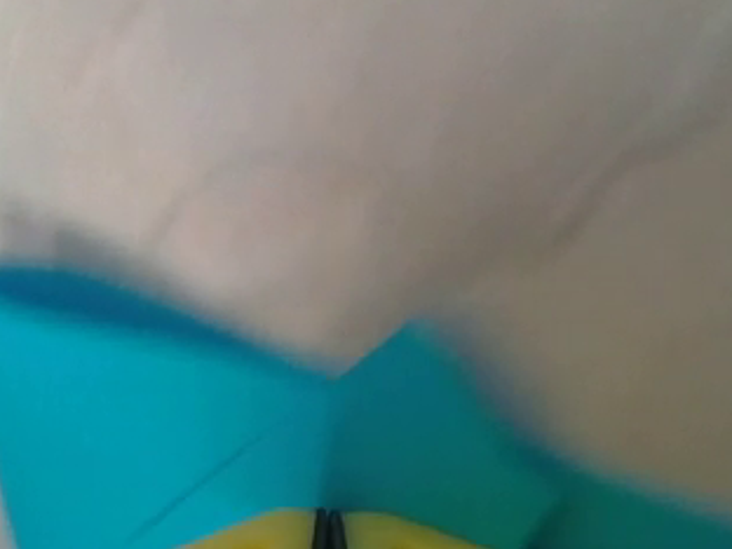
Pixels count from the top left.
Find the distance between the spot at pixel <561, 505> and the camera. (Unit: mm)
75mm
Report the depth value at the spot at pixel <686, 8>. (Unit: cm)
5.8cm
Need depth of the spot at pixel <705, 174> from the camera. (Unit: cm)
6.1cm
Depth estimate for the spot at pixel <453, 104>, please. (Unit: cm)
7.0cm
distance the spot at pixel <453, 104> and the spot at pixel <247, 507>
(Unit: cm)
5.1cm
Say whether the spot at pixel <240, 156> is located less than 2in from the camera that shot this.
No
